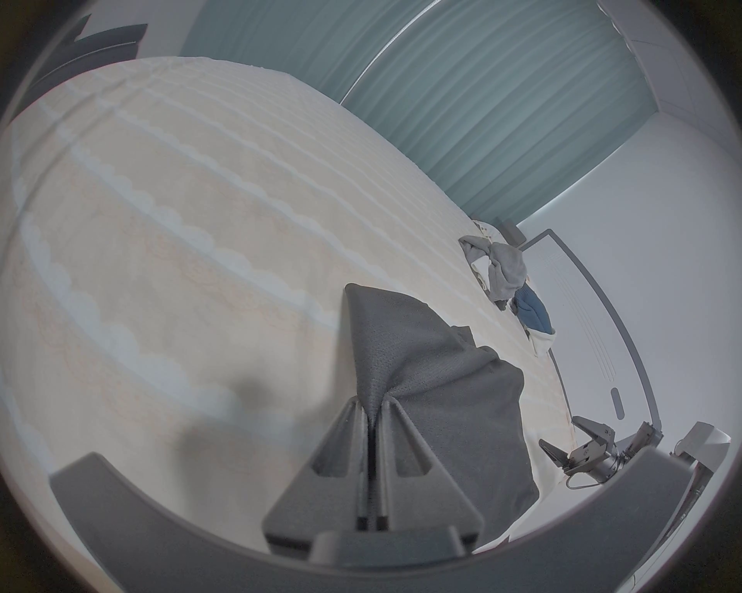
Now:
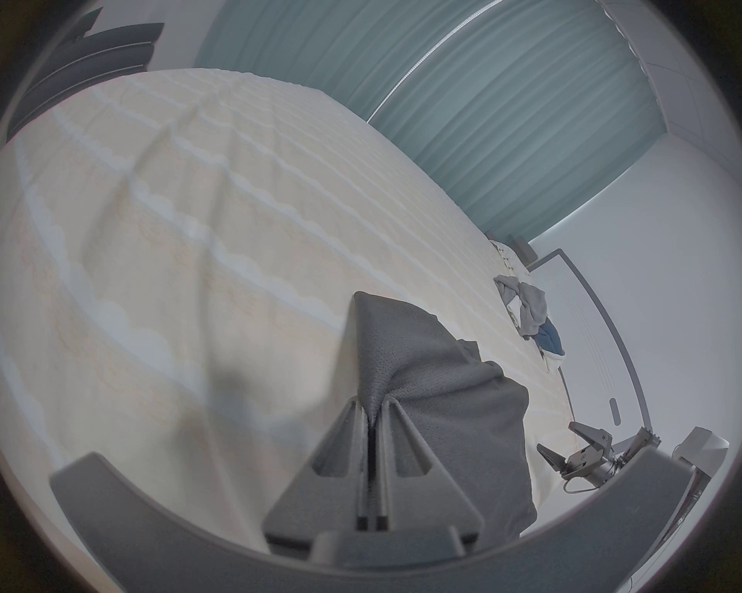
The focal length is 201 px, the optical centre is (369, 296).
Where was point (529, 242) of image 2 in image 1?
[517, 225]
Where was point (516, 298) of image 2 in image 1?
[484, 257]
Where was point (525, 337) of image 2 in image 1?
[500, 305]
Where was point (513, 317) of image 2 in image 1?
[480, 278]
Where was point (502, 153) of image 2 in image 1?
[481, 129]
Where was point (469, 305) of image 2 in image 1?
[381, 229]
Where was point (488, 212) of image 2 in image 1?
[471, 192]
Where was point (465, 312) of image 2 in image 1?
[363, 229]
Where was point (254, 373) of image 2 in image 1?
moved
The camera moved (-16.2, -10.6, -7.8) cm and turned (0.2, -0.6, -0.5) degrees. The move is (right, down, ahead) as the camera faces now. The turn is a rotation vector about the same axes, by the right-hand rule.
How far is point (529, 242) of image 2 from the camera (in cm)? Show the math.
Match in image 1: (517, 225)
Lens distortion: too large to triangulate
Depth ~ 153.6 cm
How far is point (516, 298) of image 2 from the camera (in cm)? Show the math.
Match in image 1: (484, 257)
Lens distortion: too large to triangulate
Depth ~ 56.5 cm
